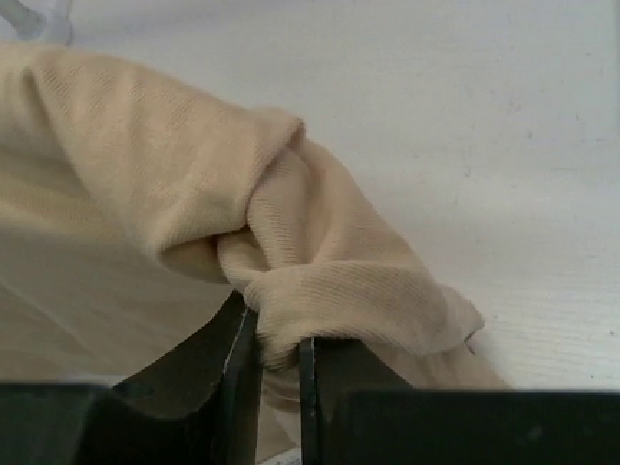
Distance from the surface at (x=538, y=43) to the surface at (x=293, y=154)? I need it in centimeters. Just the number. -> 33.4
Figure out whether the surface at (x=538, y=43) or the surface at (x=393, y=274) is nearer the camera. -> surface at (x=393, y=274)
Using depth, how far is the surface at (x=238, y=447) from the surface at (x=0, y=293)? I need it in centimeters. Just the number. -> 15.2
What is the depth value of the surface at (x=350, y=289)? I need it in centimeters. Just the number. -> 10.8
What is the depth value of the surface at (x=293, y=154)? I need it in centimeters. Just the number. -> 12.6
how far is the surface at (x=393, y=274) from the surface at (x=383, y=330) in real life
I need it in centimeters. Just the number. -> 1.2
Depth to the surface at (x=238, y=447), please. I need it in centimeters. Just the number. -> 9.6
